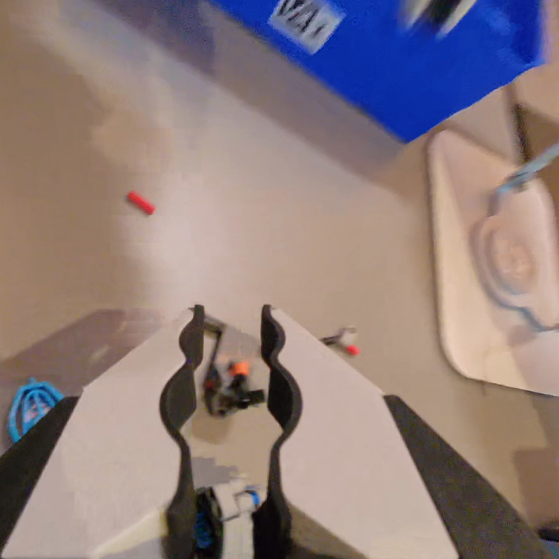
Query: Work out how far the point at (553, 413) is from the camera's viewpoint. (in mm) Number only.
Result: 393
Query: I need to know which is nearer the camera, the point at (413, 187) or the point at (51, 480).
Result: point at (51, 480)
Query: the point at (391, 526) or the point at (497, 274) nearer to camera
Result: point at (391, 526)
Query: What's the camera's distance to the point at (443, 288)? (in mm) Number only.
Result: 365
Query: Camera-to-point at (458, 336) range? (in mm) Number only.
Result: 355
